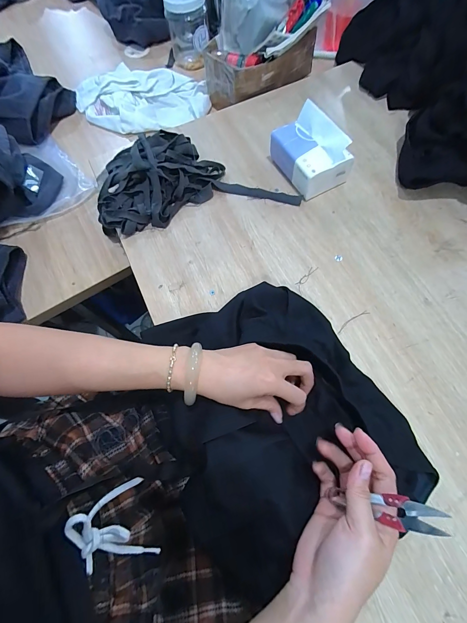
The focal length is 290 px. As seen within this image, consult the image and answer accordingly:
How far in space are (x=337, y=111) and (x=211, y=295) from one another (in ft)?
1.507

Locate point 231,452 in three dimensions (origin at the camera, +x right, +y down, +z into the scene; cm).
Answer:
(-0.2, 16.2, 32.9)

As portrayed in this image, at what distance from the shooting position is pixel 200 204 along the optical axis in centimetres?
49.7

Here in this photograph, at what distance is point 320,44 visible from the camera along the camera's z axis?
2.312 ft

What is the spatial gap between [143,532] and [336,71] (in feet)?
2.903

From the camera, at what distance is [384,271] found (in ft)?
1.432

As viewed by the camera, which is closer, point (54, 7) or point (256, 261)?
point (256, 261)

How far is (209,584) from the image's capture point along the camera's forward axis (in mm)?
339

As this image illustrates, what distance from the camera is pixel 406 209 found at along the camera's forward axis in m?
0.481

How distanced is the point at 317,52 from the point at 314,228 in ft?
1.754

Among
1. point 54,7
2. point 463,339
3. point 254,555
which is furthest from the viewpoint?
point 54,7

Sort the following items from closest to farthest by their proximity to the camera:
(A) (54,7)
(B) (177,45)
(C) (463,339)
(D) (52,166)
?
(C) (463,339) → (D) (52,166) → (B) (177,45) → (A) (54,7)

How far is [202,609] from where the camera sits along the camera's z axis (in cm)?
32.3

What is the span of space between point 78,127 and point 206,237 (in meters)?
0.466

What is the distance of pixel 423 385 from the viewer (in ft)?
1.228

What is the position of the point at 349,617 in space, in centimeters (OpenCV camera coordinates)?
(8.8, 23.1, 21.6)

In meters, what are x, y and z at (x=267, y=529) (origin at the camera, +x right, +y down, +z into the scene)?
(0.037, 0.236, 0.310)

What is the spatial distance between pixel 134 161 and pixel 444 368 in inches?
21.87

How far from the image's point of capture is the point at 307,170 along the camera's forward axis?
17.74 inches

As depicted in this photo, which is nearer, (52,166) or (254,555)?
(254,555)

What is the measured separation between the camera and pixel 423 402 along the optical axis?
0.367 m

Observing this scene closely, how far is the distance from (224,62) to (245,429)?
68.4cm

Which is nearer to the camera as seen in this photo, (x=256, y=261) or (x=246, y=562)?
(x=246, y=562)
